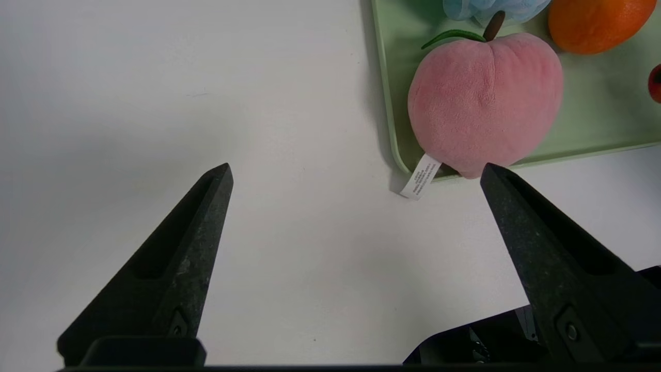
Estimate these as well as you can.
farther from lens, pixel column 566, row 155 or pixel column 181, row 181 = Pixel column 566, row 155.
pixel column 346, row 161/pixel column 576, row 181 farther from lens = Pixel column 576, row 181.
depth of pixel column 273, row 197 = 27.2 centimetres.
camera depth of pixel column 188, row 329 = 8.1 centimetres.
